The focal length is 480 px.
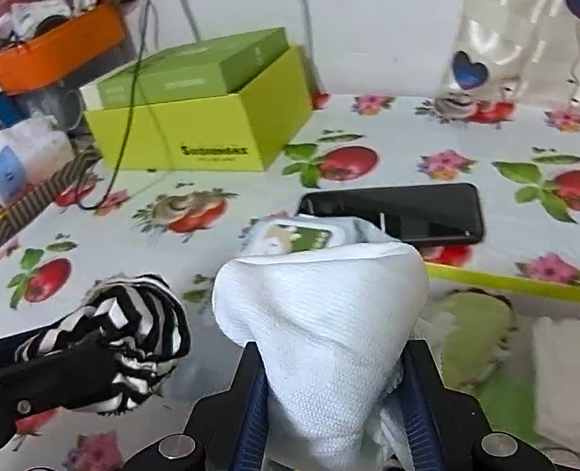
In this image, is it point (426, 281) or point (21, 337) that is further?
point (21, 337)

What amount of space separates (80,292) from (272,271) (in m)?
0.382

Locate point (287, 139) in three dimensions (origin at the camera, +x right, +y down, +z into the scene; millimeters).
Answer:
(-4, -115, 563)

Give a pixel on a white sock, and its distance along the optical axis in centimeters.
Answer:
(326, 326), 10.9 centimeters

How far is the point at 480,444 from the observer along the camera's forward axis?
0.075 meters

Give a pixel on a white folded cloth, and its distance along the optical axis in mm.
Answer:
[573, 380], 199 mm

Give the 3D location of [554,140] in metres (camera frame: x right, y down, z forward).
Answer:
(0.277, -0.101, 0.439)

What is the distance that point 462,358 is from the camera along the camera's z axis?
232 mm

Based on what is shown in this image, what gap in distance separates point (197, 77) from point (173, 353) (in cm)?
36.6

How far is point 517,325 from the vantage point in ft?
0.841

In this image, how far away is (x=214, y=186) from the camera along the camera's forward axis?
52.7 centimetres

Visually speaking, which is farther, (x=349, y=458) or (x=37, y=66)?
(x=37, y=66)

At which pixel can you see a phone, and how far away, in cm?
(396, 214), 39.7 cm

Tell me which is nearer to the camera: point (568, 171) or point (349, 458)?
point (349, 458)

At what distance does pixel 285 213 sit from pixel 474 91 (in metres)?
0.266

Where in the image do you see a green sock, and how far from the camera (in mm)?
(469, 334), 241 mm

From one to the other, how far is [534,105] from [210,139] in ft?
1.233

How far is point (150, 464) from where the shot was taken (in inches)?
2.96

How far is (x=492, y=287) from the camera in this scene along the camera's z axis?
0.934 feet

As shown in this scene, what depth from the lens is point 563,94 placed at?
447mm

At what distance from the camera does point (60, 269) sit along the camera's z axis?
485 mm
